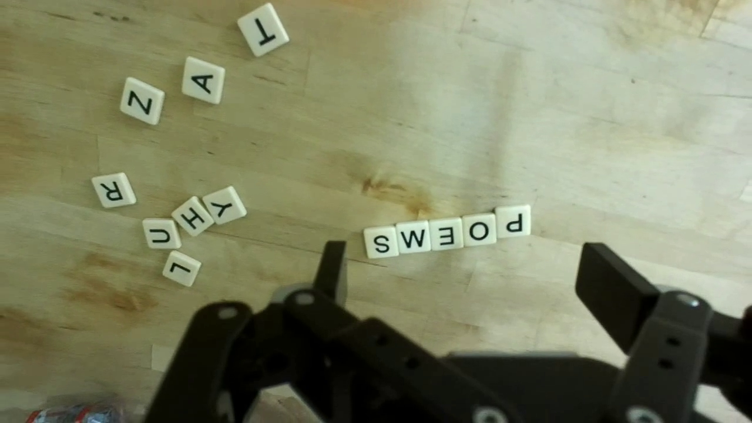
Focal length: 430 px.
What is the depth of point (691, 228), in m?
0.239
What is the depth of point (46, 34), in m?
0.216
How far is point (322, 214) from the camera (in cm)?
24.8
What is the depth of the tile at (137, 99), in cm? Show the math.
Physical span ~ 2.1 cm
Edge pixels: (123, 93), (161, 109)
Apparent span = sqrt((161 - 123)**2 + (109 - 93)**2) = 41 px
Depth = focal length * physical span / apparent span = 430 * 2.1 / 41 = 22.0 cm
